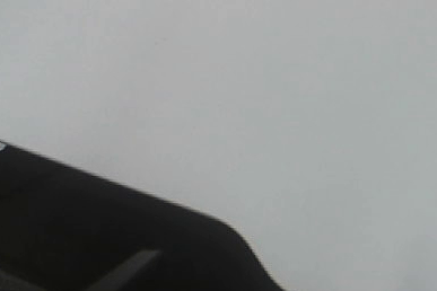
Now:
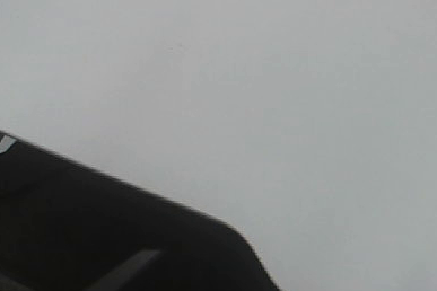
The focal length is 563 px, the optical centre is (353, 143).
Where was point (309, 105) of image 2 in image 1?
[301, 97]
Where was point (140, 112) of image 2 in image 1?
[130, 111]
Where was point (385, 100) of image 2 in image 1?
[377, 90]
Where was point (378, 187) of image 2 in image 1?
[373, 179]
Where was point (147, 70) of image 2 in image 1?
[134, 68]
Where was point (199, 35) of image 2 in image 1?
[185, 29]
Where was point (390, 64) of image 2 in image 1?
[381, 52]
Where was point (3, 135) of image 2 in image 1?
out of view
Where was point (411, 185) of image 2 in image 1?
[406, 175]
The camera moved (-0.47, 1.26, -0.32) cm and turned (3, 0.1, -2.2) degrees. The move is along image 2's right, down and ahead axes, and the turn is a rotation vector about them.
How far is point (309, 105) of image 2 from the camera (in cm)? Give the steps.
In image 1: (301, 97)
Lens distortion: small
Corrected for the turn = (301, 97) rotated by (-3, -0.1, 2.2) degrees = (301, 125)
Disparity in y = 125 − 105 = 20 px
Pixels from centre = 125 − 143 = -18 px
Depth = (focal length × move down − pixels from centre × move ahead) / disparity = (563 × 1.26 − (-18) × (-0.32)) / 20 = (709.38 − 5.76) / 20 = 703.62 / 20 = 35.2 cm
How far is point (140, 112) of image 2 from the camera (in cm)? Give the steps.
In image 1: (130, 111)
Lens distortion: small
Corrected for the turn = (130, 111) rotated by (-3, -0.1, 2.2) degrees = (130, 132)
Disparity in y = 132 − 112 = 20 px
Pixels from centre = 132 − 143 = -11 px
Depth = (focal length × move down − pixels from centre × move ahead) / disparity = (563 × 1.26 − (-11) × (-0.32)) / 20 = (709.38 − 3.52) / 20 = 705.86 / 20 = 35.3 cm
